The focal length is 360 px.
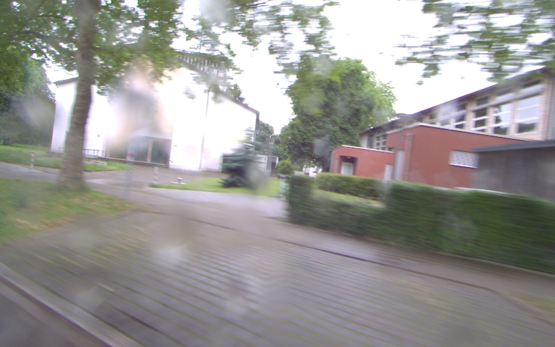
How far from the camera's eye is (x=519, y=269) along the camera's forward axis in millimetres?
7179

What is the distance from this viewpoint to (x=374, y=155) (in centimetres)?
3273

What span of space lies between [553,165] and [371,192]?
500 inches

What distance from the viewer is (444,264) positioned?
698 centimetres

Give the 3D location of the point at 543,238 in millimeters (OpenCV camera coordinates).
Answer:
(5491, 1290, 7097)

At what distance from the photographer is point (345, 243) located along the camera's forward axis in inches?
325

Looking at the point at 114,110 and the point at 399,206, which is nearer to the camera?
the point at 399,206

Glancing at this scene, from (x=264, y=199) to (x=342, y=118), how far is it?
25.3 meters

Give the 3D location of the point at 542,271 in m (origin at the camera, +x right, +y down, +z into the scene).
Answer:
(5.55, 1.98, 7.19)

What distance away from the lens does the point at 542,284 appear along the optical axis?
6171 mm

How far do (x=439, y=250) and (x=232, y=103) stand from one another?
49239 mm

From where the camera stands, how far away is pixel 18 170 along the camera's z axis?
60.6 ft

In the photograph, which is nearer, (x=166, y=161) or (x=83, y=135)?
(x=83, y=135)

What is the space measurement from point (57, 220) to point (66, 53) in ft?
42.8

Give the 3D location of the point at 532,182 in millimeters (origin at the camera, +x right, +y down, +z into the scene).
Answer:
(7250, 244, 9804)

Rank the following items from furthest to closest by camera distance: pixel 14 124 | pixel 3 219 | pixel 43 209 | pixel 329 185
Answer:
pixel 14 124 > pixel 329 185 > pixel 43 209 > pixel 3 219

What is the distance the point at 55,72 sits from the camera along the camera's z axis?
22.4 meters

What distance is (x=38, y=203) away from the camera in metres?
9.08

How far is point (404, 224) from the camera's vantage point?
8.61m

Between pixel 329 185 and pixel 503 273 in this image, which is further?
pixel 329 185

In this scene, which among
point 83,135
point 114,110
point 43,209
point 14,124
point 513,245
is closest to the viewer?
point 513,245

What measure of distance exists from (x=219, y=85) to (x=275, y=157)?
65.5 m

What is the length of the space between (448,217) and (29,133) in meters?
62.0
